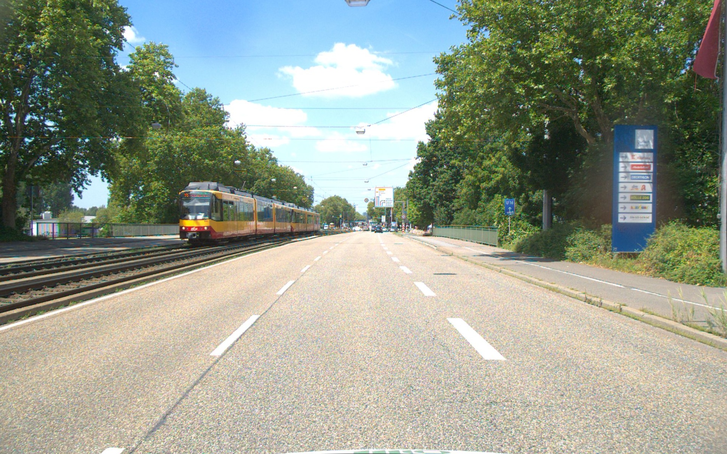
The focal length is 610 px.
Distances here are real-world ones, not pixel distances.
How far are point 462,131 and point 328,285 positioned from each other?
35.1 feet

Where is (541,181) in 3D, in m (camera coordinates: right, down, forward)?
(8.03, -1.86, 28.60)

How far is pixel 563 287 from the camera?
46.7 feet

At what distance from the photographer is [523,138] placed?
3417 cm

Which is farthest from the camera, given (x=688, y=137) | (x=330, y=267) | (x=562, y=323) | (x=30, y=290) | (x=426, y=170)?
(x=426, y=170)

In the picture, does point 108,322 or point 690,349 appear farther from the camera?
point 108,322

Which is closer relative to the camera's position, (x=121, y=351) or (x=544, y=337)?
(x=121, y=351)

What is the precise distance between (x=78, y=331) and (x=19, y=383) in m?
2.67

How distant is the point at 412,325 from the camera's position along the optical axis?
361 inches

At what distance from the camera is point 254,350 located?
727 centimetres

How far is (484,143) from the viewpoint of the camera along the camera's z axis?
69247mm

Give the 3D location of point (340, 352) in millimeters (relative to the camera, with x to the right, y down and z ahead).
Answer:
(-339, 1449, 7214)

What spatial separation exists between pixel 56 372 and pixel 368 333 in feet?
12.8

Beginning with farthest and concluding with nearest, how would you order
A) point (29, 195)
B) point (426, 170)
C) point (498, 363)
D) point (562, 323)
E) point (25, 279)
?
point (426, 170), point (29, 195), point (25, 279), point (562, 323), point (498, 363)

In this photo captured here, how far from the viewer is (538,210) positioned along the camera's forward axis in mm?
36234

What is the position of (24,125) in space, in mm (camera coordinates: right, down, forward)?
(-22088, -5958, 39187)

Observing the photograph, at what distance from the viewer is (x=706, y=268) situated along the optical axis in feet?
49.2

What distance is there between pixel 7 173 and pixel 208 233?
1353 cm

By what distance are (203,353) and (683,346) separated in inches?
239

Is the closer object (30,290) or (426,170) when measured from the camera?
(30,290)

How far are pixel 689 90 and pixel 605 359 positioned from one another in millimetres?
20932

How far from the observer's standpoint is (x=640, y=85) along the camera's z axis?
2208cm

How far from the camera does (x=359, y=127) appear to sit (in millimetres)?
44021
